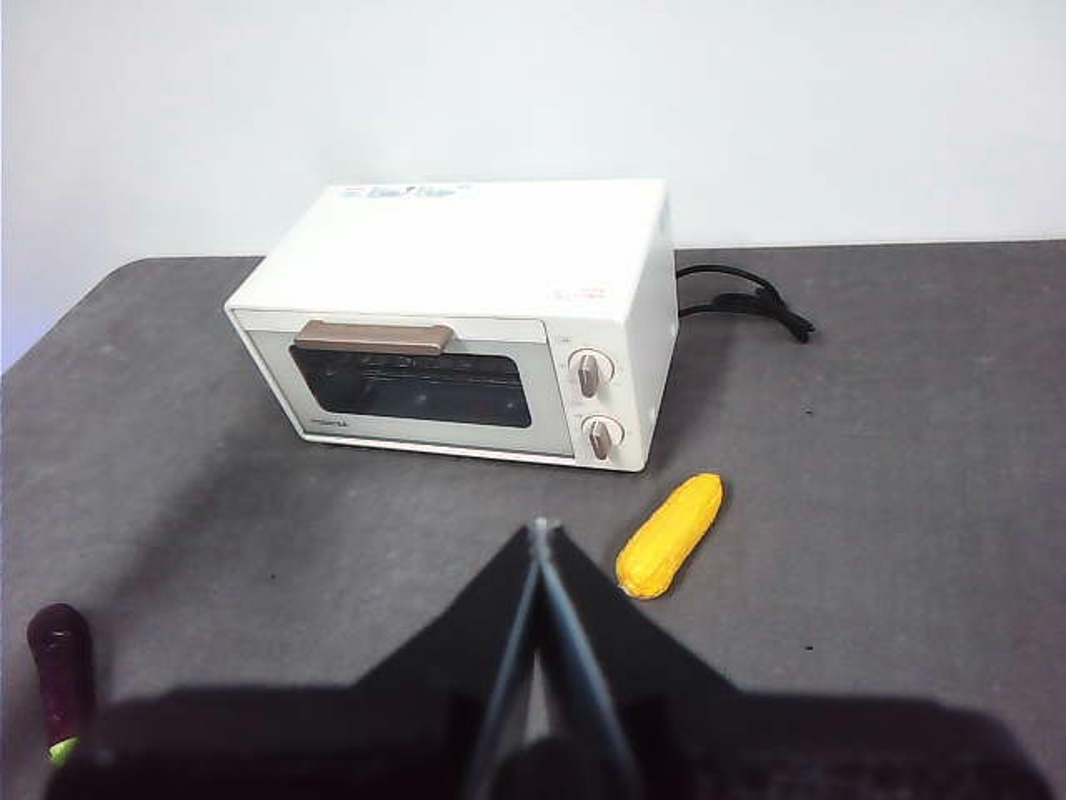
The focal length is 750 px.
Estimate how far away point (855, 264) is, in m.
0.873
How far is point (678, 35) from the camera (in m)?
0.780
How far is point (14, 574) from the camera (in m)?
0.738
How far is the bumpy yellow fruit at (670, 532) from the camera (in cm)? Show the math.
Real size ≈ 4.1 cm
Endpoints: (649, 518), (692, 547)
Size in the image = √((692 - 649)² + (547 - 518)²) = 52 px
Distance = focal length × real size / size in the image = 750 × 4.1 / 52 = 59.1 cm
